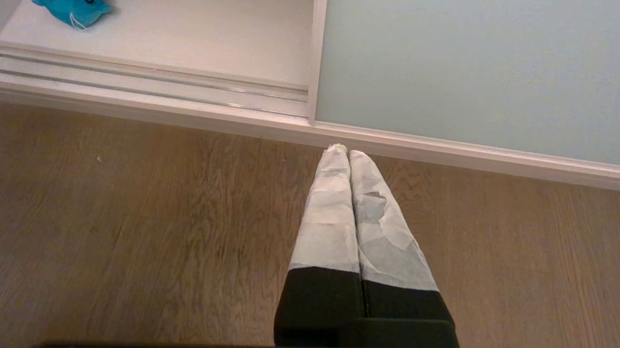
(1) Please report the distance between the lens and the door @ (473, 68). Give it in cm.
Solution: 52.3 cm
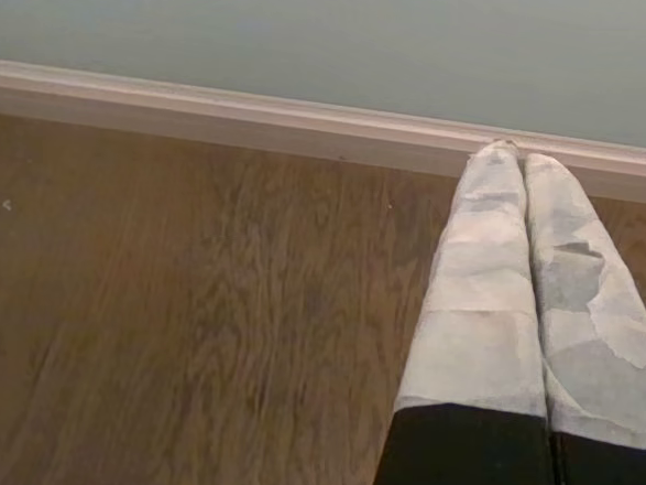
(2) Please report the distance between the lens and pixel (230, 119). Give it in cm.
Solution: 81.5 cm
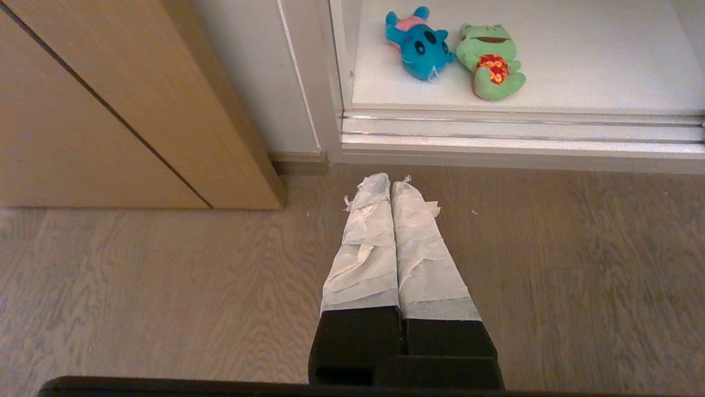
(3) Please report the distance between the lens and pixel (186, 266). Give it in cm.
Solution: 77.0 cm
